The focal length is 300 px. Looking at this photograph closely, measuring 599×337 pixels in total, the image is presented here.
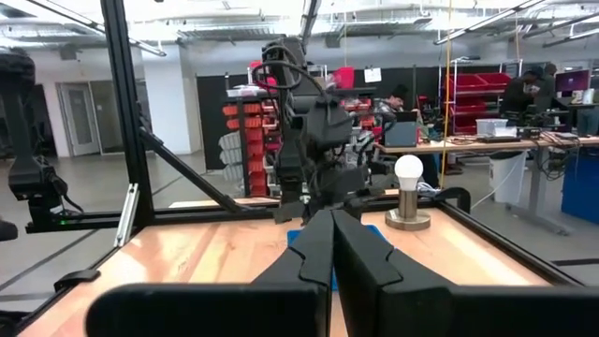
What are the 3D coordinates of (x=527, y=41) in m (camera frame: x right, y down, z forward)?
(3.372, -1.911, 4.467)

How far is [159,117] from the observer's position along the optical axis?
4.728 m

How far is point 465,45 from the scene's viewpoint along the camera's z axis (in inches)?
176.92

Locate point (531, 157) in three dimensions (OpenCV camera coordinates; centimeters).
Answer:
(216.6, -11.5, 282.4)

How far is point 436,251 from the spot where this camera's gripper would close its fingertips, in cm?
50.1

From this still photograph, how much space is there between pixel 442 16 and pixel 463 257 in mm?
4808

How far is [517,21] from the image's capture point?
4341mm

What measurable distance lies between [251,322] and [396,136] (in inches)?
91.61

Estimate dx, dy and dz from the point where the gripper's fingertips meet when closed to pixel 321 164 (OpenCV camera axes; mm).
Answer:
(19, -27, 333)

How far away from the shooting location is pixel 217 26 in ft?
14.340

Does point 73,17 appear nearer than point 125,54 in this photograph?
No

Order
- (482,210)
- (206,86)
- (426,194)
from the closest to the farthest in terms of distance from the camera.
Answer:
(426,194) → (482,210) → (206,86)

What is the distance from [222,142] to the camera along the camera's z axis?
9.034 ft

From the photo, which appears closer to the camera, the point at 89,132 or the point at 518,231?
the point at 518,231

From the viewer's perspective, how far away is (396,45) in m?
4.443

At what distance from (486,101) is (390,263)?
4397 millimetres

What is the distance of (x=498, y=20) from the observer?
4331 mm

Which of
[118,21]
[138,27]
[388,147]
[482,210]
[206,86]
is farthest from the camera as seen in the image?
[138,27]

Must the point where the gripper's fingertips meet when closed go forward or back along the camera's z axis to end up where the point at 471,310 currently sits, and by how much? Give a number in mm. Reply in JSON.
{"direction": "back", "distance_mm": 74}

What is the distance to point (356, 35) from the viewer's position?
4.411 meters

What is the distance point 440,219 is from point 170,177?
3.542 meters

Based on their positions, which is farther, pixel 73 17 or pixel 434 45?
pixel 434 45

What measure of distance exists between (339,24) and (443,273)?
14.818ft

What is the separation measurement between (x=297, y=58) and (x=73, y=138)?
5.196 m

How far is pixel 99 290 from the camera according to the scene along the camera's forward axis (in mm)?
466

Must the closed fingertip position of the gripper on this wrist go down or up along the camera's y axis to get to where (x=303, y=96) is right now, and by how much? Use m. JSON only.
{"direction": "up", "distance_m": 0.140}

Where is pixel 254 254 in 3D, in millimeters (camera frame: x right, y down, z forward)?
(-86, 155, 559)
